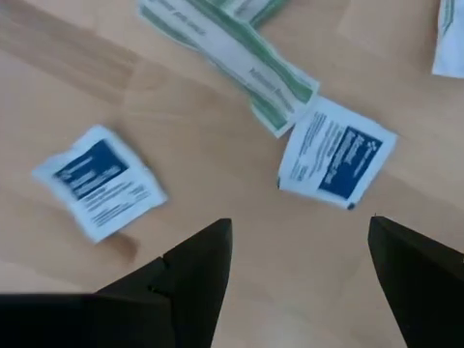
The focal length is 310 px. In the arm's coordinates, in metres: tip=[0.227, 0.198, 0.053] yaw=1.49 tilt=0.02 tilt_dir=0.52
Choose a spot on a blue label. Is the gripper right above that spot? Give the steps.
Blue label: pixel (334, 160)
Where the gripper would land: (293, 177)
Offset right in the picture ≈ 0.021 m
Offset up in the picture ≈ 0.007 m
Picture right, in the arm's axes = (cos(yaw), sin(yaw)) = (cos(1.49), sin(1.49)) = (0.081, 0.997)
Picture up, in the arm's axes = (-sin(yaw), cos(yaw)) = (-0.997, 0.081)
Move = offset right × picture right + offset up × picture up = 0.021 × (0.081, 0.997) + 0.007 × (-0.997, 0.081) = (-0.005, 0.022) m
Target = tip + move = (0.227, 0.198) + (-0.005, 0.022) = (0.222, 0.220) m
Length of the move = √((-0.005)² + 0.022²) = 0.023 m
Lined up (within 0.02 m)? 0.023 ≥ 0.02, so no
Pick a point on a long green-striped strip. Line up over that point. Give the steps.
Long green-striped strip: pixel (249, 68)
Where the gripper would land: (293, 177)
Offset right in the picture ≈ -0.020 m
Offset up in the picture ≈ 0.052 m
Picture right, in the arm's axes = (cos(yaw), sin(yaw)) = (cos(1.49), sin(1.49)) = (0.081, 0.997)
Picture up, in the arm's axes = (-sin(yaw), cos(yaw)) = (-0.997, 0.081)
Move = offset right × picture right + offset up × picture up = -0.020 × (0.081, 0.997) + 0.052 × (-0.997, 0.081) = (-0.053, -0.016) m
Target = tip + move = (0.227, 0.198) + (-0.053, -0.016) = (0.174, 0.182) m
Length of the move = √((-0.053)² + (-0.016)²) = 0.055 m
Lined up before moving (within 0.02 m)? 0.055 ≥ 0.02, so no
